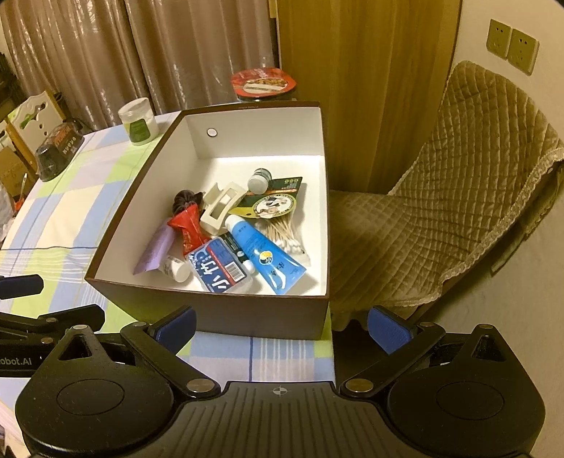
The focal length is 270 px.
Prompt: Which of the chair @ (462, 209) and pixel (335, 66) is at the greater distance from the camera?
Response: Pixel (335, 66)

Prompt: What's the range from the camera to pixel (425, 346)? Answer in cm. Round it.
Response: Roughly 7 cm

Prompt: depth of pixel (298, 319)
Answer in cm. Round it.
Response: Roughly 23 cm

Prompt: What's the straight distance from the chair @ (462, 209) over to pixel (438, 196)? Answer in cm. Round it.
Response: Roughly 13 cm

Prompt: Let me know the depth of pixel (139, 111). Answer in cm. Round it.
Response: Roughly 53 cm

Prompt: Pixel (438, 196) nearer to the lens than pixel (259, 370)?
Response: No

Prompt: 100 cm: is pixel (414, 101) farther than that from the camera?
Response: No

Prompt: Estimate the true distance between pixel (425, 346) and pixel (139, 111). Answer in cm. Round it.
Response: Roughly 67 cm

